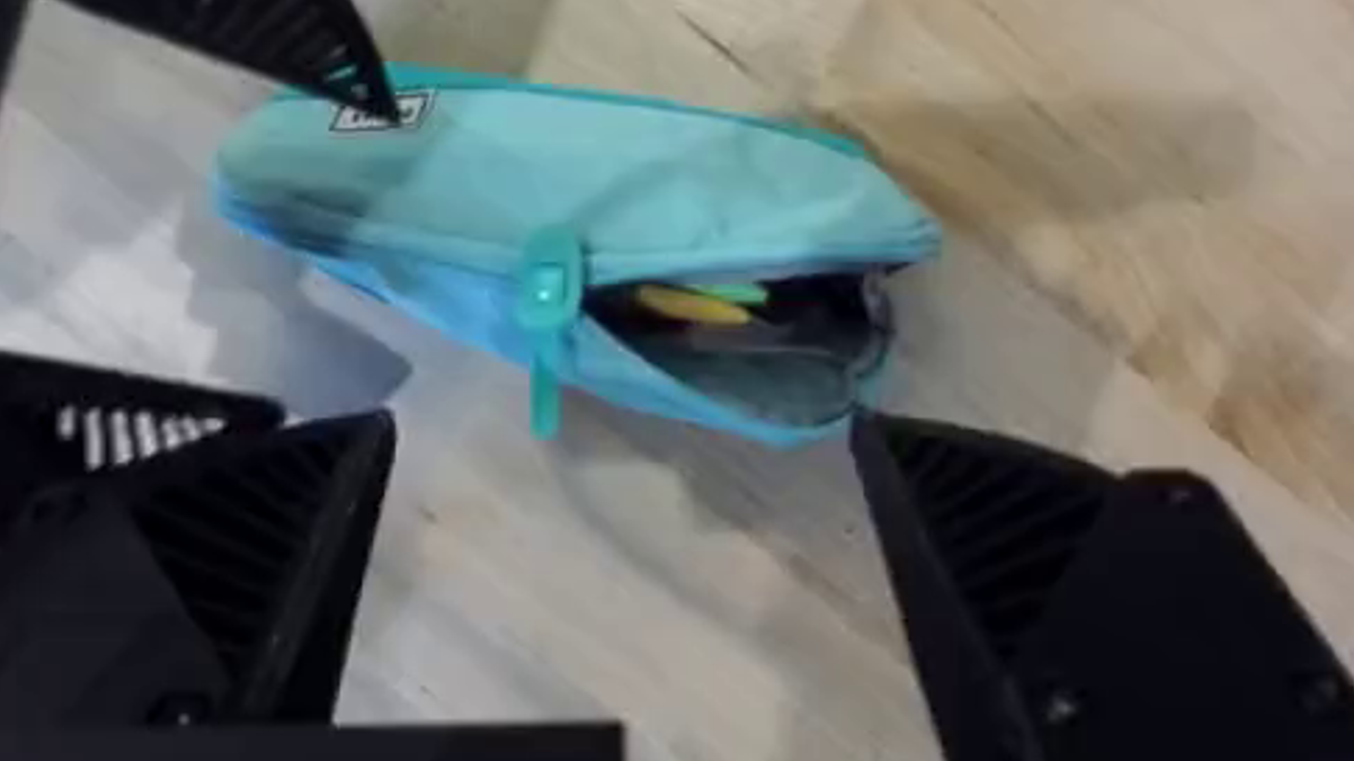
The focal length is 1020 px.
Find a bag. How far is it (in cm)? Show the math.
Location: (530, 210)
Edge pixels: (227, 215), (887, 306)
Span in pixels = sqrt((887 - 227)^2 + (306 - 215)^2) = 666 px
Physical span ≈ 20.9 cm
Depth = focal length * physical span / span in pixels = 1020 * 20.9 / 666 = 32.0 cm
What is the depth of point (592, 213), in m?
0.29
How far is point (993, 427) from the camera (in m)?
0.37
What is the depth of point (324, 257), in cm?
30.5
